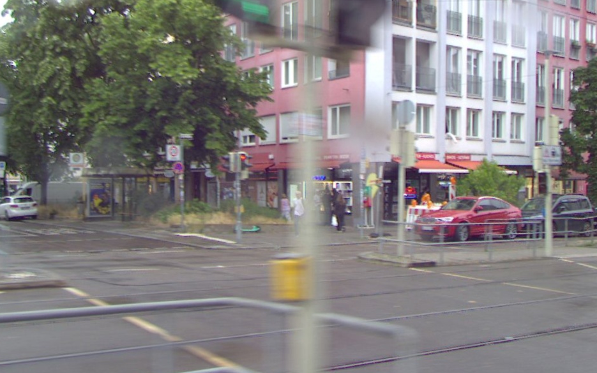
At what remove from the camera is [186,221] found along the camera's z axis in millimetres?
24777

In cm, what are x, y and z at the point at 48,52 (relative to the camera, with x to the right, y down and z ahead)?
(-1341, -687, 3277)

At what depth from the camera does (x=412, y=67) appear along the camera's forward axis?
30838mm

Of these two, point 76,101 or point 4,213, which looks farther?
point 4,213

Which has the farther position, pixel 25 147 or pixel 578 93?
pixel 25 147

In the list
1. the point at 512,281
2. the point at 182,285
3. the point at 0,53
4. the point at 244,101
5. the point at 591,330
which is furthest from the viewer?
the point at 0,53

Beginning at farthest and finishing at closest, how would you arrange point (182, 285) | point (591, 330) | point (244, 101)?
point (244, 101)
point (182, 285)
point (591, 330)

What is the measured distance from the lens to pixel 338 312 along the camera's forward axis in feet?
26.9

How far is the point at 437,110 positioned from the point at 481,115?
3.67 meters

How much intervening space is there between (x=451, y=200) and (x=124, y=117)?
14256mm

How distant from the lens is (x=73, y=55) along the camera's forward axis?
109 feet

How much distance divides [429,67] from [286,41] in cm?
2994

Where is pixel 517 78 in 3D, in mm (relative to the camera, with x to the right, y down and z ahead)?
(12087, -5779, 36222)

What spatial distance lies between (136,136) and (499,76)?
2015cm

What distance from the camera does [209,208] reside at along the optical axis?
27.3 metres

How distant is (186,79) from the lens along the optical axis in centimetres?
2635

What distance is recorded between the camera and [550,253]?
16.8 meters

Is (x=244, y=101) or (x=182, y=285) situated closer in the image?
(x=182, y=285)

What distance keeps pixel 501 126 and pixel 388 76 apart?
9.14 m

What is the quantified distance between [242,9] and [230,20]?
117 mm

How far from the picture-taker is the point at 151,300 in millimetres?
8553

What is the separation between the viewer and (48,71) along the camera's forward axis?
3588 centimetres

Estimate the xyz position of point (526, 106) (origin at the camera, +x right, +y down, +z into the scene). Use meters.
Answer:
(12.55, -4.26, 36.19)
